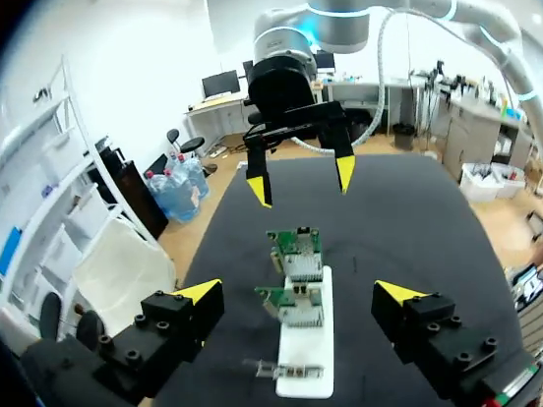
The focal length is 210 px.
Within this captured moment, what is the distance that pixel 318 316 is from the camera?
0.715ft

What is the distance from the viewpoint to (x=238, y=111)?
3.023m

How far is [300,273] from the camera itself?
0.980 ft

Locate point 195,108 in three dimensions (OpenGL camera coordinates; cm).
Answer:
(-104.9, 125.8, -243.8)

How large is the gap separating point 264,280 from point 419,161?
578mm

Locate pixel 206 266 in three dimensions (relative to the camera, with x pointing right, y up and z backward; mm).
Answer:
(-145, -136, -420)

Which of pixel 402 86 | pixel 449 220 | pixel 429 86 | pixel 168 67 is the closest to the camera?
pixel 449 220

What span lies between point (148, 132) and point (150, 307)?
2.455 metres

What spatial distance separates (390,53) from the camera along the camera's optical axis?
1.831m

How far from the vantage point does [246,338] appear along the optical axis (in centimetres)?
28.6

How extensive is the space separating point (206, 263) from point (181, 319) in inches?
15.23

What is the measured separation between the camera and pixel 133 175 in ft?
4.855

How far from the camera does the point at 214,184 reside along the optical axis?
2.217 meters

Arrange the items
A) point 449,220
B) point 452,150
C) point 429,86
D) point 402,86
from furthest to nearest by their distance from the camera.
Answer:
point 402,86 → point 429,86 → point 452,150 → point 449,220

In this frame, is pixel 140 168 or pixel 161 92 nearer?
pixel 140 168

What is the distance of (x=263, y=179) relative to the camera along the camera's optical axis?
0.246 m

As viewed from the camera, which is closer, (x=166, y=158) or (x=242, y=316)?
(x=242, y=316)

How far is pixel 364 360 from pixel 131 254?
1.145 m

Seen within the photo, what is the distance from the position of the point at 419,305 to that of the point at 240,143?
3113mm

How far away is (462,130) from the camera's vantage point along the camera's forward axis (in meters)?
1.151

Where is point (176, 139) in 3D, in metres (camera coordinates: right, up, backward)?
(-1.143, 0.757, -2.198)

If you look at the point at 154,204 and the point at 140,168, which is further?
the point at 140,168

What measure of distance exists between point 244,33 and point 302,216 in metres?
3.038
